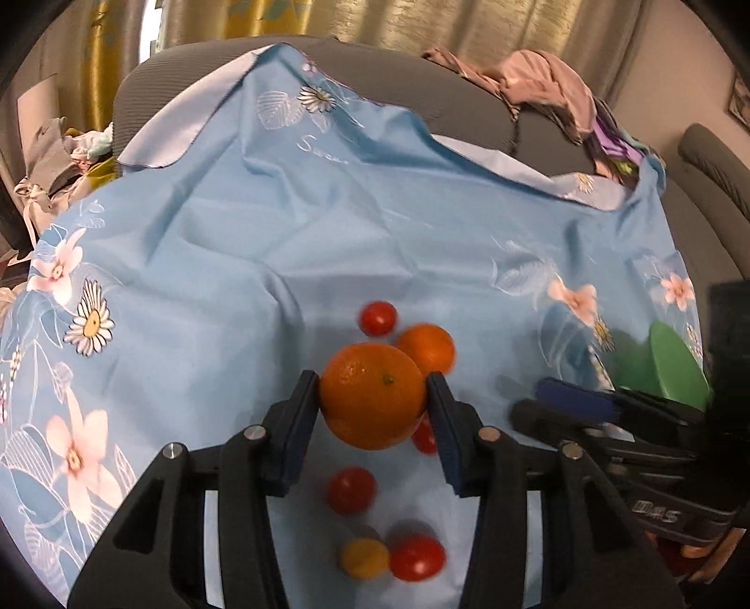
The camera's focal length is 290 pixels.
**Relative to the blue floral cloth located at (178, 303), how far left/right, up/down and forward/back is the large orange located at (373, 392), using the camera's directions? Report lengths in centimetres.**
Right 14.0 centimetres, then down 3.2 centimetres, then back 7.1 centimetres.

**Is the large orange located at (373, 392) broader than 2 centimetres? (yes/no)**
Yes.

